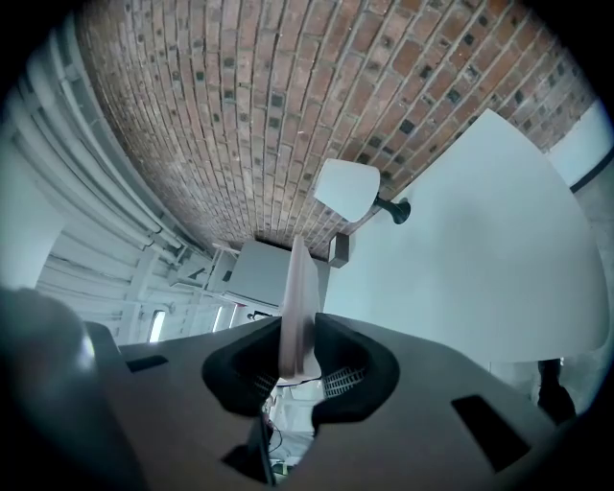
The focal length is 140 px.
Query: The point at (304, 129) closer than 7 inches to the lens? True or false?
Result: False.
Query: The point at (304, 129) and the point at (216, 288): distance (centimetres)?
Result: 198.5
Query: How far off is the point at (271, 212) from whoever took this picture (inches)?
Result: 36.8
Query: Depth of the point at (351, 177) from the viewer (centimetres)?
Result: 41.2
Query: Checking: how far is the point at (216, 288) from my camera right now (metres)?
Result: 1.690
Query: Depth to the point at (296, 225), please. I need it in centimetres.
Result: 101.8
